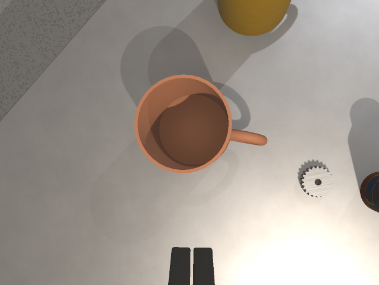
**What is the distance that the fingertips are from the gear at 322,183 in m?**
0.311

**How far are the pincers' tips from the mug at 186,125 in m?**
0.307

